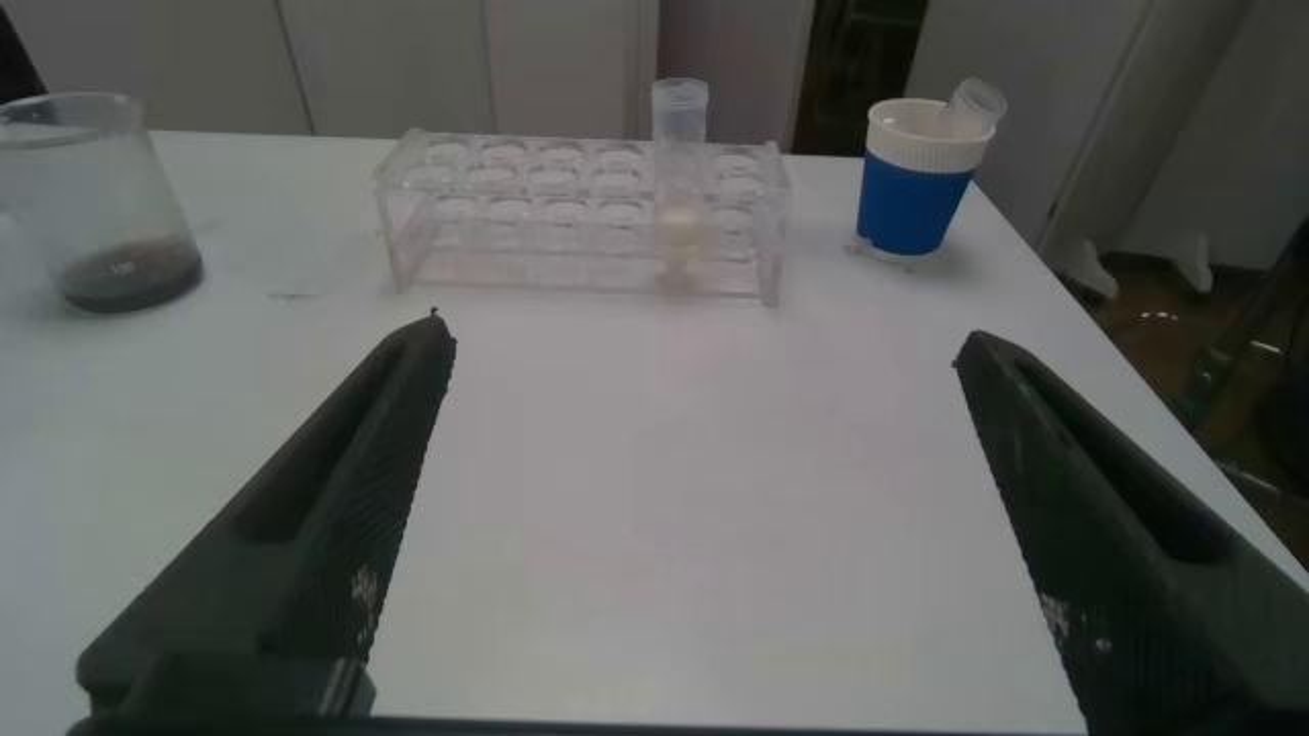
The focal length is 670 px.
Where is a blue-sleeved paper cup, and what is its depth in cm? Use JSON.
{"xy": [921, 162], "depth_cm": 40.4}
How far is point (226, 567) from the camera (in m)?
0.072
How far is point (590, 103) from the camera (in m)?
1.133
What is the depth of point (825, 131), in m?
2.651
